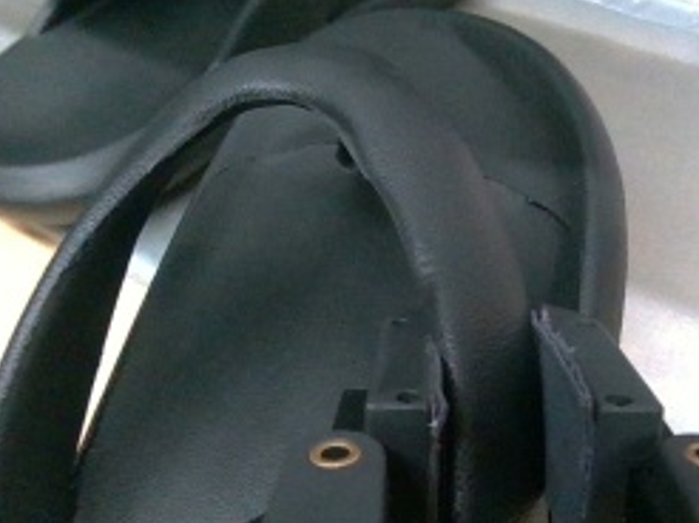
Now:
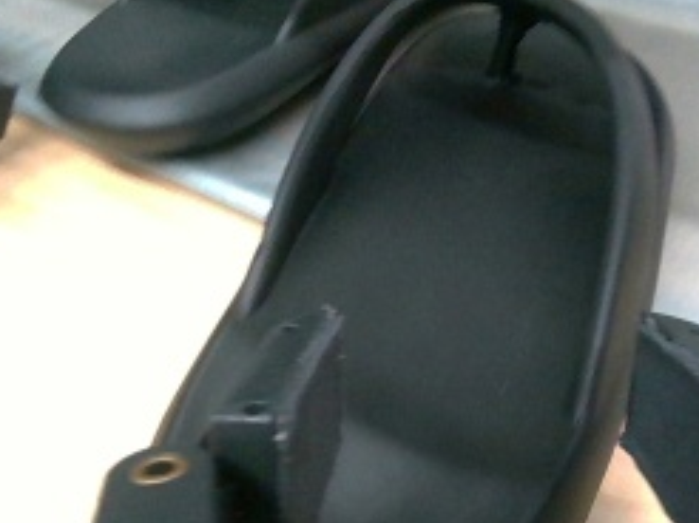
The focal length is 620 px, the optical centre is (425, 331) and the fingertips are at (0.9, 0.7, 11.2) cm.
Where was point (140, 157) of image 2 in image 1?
[43, 226]
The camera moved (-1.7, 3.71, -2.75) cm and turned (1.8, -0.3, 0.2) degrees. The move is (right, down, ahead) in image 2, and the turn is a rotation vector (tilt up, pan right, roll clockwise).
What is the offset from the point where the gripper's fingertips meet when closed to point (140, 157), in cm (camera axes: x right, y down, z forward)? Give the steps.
Same point in image 1: (43, 226)
Lens distortion: small
With the camera's turn undone = (43, 226) rotated by (-1.8, 0.3, -0.2) degrees = (49, 248)
Parallax in x = 49 - 140 = -91 px
Pixels from centre = 49 - 425 = -376 px
Depth = (focal length * move right - pixels from centre * move ahead) / parallax = (620 * (-1.7) - (-376) * (-2.75)) / (-91) = (-1054 - 1034) / (-91) = -2088 / (-91) = 22.9 cm
Right of the camera = (x - centre x) * depth / focal length = (140 - 425) * 22.9 / 620 = -10.5 cm
Down from the camera = (y - centre y) * depth / focal length = (157 - 331) * 22.9 / 620 = -6.4 cm
Offset = (right, down, depth) - fingertips = (-10.5, -6.4, 22.9) - (0.9, 0.7, 11.2) = (-11.4, -7.1, 11.7) cm
Between the fingers? no
